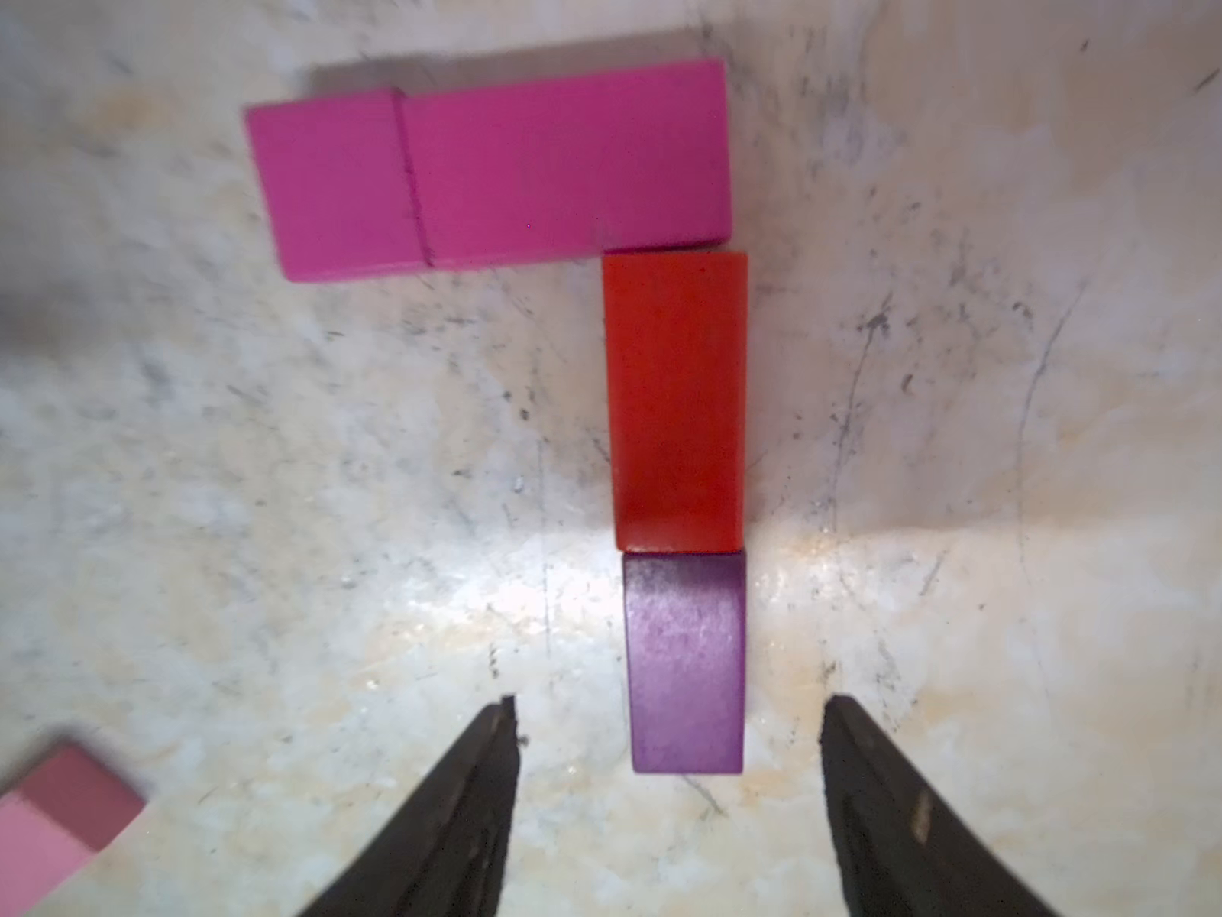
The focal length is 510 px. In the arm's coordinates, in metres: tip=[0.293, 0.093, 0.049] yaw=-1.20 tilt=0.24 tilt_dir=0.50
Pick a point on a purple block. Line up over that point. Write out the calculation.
Purple block: at (681, 590)
Spot straight below the gripper: (667, 642)
Error right in the picture ≈ 0.003 m
Error up in the picture ≈ 0.014 m
Picture right, in the arm's axes = (cos(yaw), sin(yaw)) = (cos(-1.20), sin(-1.20)) = (0.362, -0.932)
Picture up, in the arm's axes = (-sin(yaw), cos(yaw)) = (0.932, 0.362)
Move = error right × picture right + error up × picture up = 0.003 × (0.362, -0.932) + 0.014 × (0.932, 0.362) = (0.014, 0.002) m
New position = tip + move = (0.293, 0.093) + (0.014, 0.002) = (0.307, 0.095) m
Length of the move = √(0.014² + 0.002²) = 0.014 m
Lined up to begin with (within 0.02 m)? 0.014 < 0.02, so yes
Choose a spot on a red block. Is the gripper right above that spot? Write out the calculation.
Red block: at (676, 297)
Spot straight below the gripper: (667, 642)
Error right in the picture ≈ 0.001 m
Error up in the picture ≈ 0.076 m
Picture right, in the arm's axes = (cos(yaw), sin(yaw)) = (cos(-1.20), sin(-1.20)) = (0.362, -0.932)
Picture up, in the arm's axes = (-sin(yaw), cos(yaw)) = (0.932, 0.362)
Move = error right × picture right + error up × picture up = 0.001 × (0.362, -0.932) + 0.076 × (0.932, 0.362) = (0.071, 0.027) m
New position = tip + move = (0.293, 0.093) + (0.071, 0.027) = (0.364, 0.120) m
Length of the move = √(0.071² + 0.027²) = 0.076 m
Lined up (within 0.02 m)? 0.076 ≥ 0.02, so no
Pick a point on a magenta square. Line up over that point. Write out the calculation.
Magenta square: at (324, 144)
Spot straight below the gripper: (667, 642)
Error right in the picture ≈ -0.067 m
Error up in the picture ≈ 0.102 m
Picture right, in the arm's axes = (cos(yaw), sin(yaw)) = (cos(-1.20), sin(-1.20)) = (0.362, -0.932)
Picture up, in the arm's axes = (-sin(yaw), cos(yaw)) = (0.932, 0.362)
Move = error right × picture right + error up × picture up = -0.067 × (0.362, -0.932) + 0.102 × (0.932, 0.362) = (0.071, 0.099) m
New position = tip + move = (0.293, 0.093) + (0.071, 0.099) = (0.364, 0.192) m
Length of the move = √(0.071² + 0.099²) = 0.122 m
Lined up to begin with (within 0.02 m)? 0.122 ≥ 0.02, so no
